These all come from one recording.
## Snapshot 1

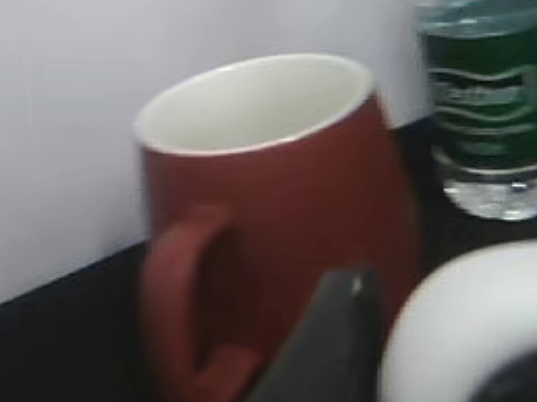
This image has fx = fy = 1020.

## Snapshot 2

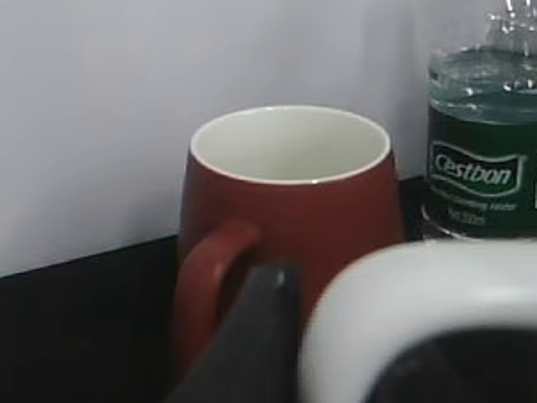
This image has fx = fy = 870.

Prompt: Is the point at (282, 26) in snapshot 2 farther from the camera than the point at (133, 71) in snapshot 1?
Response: No.

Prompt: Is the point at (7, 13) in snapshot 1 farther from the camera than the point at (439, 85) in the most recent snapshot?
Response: Yes.

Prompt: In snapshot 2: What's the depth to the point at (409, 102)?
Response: ~26.5cm.

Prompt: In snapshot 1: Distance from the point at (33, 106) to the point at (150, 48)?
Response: ~5.1cm.

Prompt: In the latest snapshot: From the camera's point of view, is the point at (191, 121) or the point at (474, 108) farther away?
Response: The point at (191, 121).

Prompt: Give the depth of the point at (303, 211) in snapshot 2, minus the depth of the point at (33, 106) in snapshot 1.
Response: -25.2cm.

